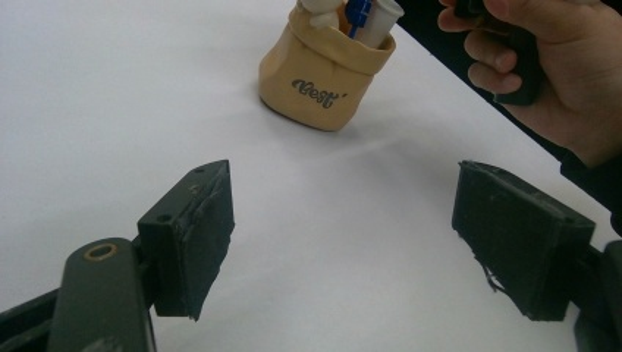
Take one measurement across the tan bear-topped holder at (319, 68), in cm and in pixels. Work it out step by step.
Actual span ≈ 7.1 cm
Opposite edges: (279, 40), (364, 92)
Span in pixels = √((364 - 279)² + (92 - 40)²) = 100 px
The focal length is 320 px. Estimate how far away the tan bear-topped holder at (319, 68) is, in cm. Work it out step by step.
Depth = focal length · actual span / span in pixels = 320 · 7.1 / 100 = 22.7 cm
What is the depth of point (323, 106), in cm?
23.4
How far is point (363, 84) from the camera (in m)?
0.229
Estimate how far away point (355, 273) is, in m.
0.182
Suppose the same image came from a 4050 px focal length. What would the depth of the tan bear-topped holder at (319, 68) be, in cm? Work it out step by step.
Depth = focal length · actual span / span in pixels = 4050 · 7.1 / 100 = 287.6 cm
